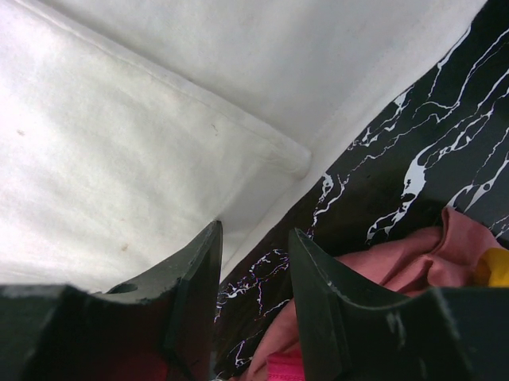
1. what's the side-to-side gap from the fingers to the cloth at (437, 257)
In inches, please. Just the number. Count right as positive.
+4.1
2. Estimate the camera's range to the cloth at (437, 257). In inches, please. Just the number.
6.9
